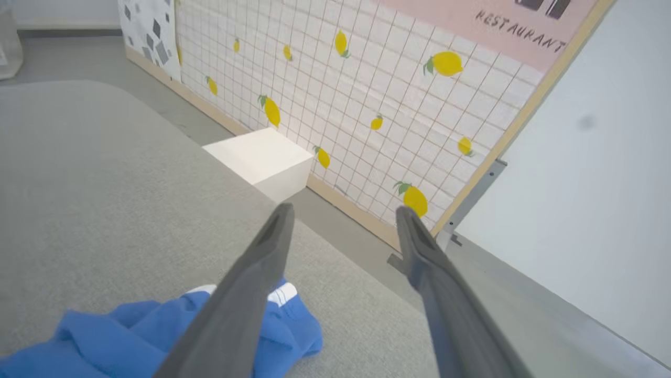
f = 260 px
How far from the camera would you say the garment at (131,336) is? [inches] That's 6.0 inches.
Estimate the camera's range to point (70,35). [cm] The camera is 146.6 centimeters from point (70,35).
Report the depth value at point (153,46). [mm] 1221 millimeters, roughly.
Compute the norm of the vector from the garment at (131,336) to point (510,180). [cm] ~88.6 centimeters
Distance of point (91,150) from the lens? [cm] It's roughly 34.5 centimeters from the lens.
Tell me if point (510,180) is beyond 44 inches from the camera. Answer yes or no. no
